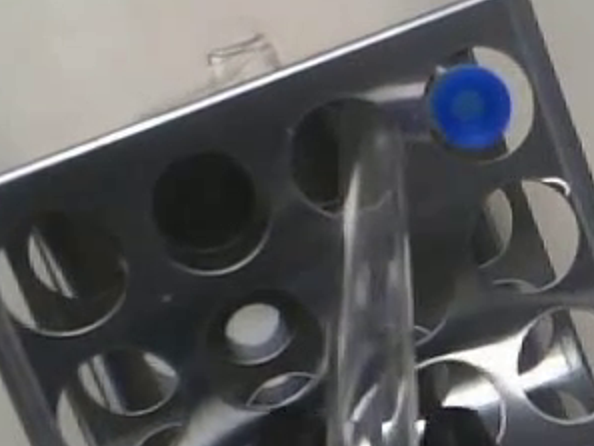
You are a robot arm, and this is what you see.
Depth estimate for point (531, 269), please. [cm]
17.9 centimeters
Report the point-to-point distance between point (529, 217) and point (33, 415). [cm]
9.2 centimeters
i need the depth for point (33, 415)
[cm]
16.7 centimeters
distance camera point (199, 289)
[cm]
17.0 centimeters
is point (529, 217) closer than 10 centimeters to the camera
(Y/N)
N
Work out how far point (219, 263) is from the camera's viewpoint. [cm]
17.2 centimeters
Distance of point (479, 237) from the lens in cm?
17.8 centimeters
